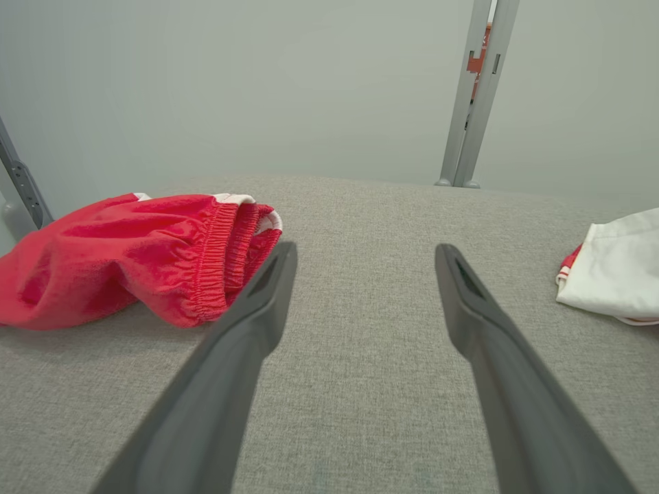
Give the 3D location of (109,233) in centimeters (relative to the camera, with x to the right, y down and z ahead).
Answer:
(-13.0, -0.8, 20.6)

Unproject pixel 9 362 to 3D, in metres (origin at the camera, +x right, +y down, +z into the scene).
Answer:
(-0.201, 0.073, 0.218)

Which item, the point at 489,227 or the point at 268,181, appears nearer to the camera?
the point at 489,227

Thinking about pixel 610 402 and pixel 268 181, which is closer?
pixel 610 402

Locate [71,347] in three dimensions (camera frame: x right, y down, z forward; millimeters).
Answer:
(-165, 64, 223)

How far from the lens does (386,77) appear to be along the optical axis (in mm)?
616

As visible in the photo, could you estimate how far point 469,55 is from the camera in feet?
1.91

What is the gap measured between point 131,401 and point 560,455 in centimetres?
21.1

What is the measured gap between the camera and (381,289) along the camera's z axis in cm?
25.3

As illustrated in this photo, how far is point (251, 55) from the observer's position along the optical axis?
0.62 m

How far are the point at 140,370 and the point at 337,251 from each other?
6.35 inches

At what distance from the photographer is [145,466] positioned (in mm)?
54

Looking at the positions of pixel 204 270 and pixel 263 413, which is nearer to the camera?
pixel 263 413

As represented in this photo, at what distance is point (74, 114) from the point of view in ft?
2.33

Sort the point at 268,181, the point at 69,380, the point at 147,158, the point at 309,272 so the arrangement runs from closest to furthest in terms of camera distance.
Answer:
the point at 69,380, the point at 309,272, the point at 268,181, the point at 147,158

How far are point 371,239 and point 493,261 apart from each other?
0.11 m

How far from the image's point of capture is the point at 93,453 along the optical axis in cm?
17.3

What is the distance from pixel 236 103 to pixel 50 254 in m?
0.56

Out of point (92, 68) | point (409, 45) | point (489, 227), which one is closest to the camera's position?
point (489, 227)

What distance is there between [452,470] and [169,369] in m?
0.17

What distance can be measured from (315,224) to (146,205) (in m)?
0.14

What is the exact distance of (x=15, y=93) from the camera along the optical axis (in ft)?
2.27

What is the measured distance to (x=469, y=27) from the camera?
55.5 centimetres
